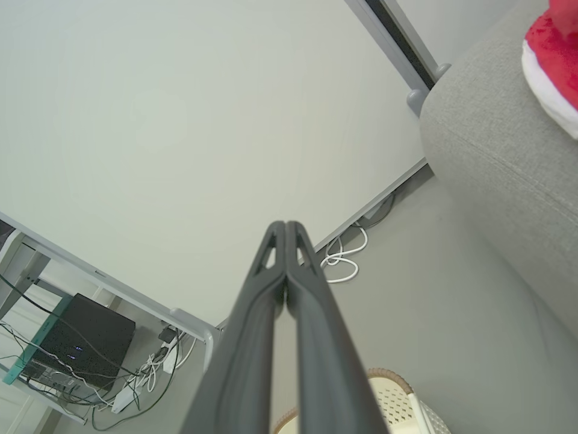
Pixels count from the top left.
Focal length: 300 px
The point at (257,99) or the point at (208,323), which one's closer? Return JSON.
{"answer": "point at (257,99)"}
Please tell me the depth of the point at (124,215) as seen from the camera. Give it in millimetres. Return JSON.
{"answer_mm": 800}
Tell me the distance from the camera to the point at (573,288). Give it in millimetres. Return JSON.
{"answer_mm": 209}
Need the closer of the point at (505,56) and the point at (515,362) to the camera. Return JSON.
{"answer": "point at (505,56)"}
If you stretched a string from the point at (257,99) straight to the point at (515,362), how long would it be in millimetres? Return JSON.
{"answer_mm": 685}
Please report the distance between the lens and the point at (97,146). Give it in millimetres. Return JSON.
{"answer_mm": 697}
